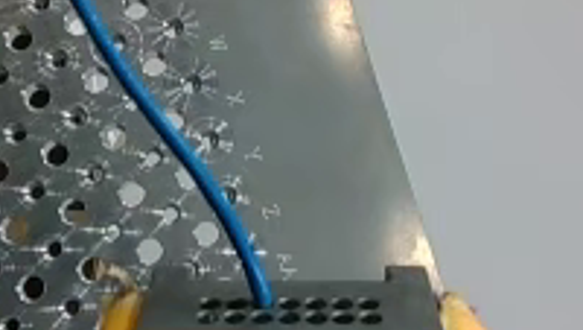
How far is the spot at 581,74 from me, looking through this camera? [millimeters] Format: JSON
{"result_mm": 330}
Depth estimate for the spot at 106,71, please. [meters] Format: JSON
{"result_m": 0.294}
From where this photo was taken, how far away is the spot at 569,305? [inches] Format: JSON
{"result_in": 12.7}
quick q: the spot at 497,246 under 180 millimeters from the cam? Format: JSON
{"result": false}
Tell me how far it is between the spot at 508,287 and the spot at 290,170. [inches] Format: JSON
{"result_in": 3.6}
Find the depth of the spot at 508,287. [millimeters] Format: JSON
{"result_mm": 319}
